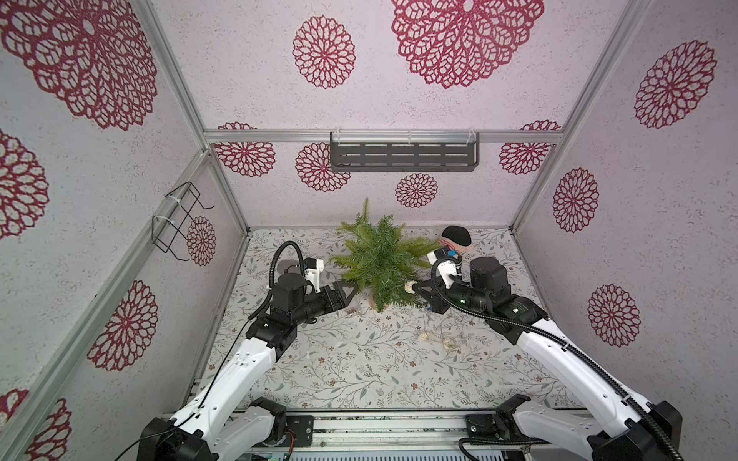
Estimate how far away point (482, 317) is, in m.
0.519
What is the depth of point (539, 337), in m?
0.494
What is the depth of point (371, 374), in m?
0.853
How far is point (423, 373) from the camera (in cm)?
85.7
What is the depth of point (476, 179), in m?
1.107
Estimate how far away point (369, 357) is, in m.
0.886
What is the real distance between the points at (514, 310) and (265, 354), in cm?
47.1
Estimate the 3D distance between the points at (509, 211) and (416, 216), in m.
0.397
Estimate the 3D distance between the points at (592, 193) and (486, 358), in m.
0.596
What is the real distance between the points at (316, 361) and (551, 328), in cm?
64.1
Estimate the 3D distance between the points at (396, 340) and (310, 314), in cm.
37.0
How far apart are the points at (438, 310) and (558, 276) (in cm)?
64.5
